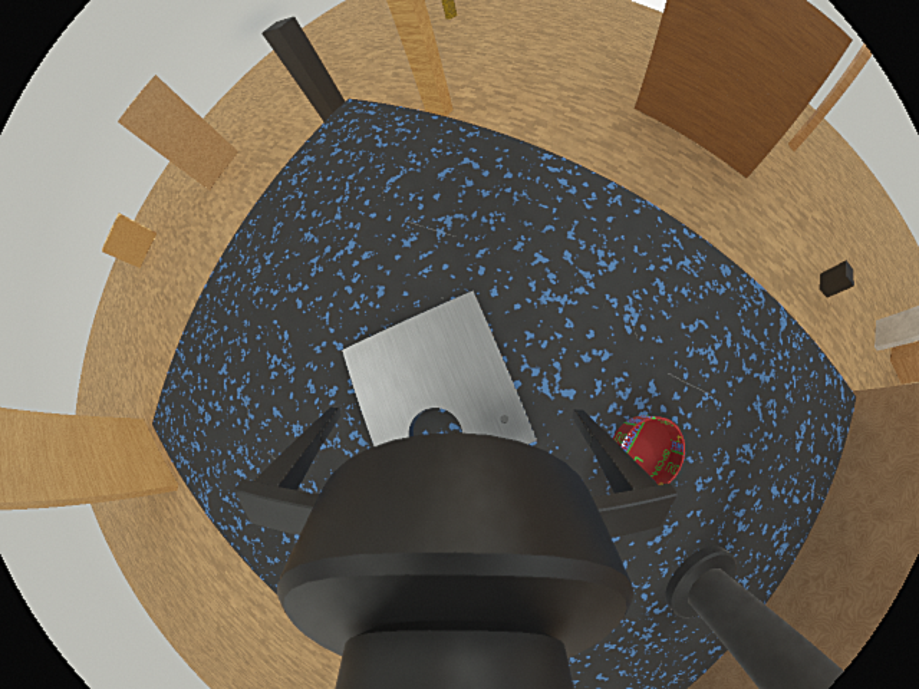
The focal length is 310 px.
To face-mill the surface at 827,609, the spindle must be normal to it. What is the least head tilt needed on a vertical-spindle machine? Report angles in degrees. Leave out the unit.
90
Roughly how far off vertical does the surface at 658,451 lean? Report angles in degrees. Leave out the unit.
90
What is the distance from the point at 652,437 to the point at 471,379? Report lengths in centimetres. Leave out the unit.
18
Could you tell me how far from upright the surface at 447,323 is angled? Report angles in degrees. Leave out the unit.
90
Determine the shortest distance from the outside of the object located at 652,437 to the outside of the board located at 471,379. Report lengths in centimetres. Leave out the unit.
7
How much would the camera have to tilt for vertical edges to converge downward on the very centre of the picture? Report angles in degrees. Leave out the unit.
13
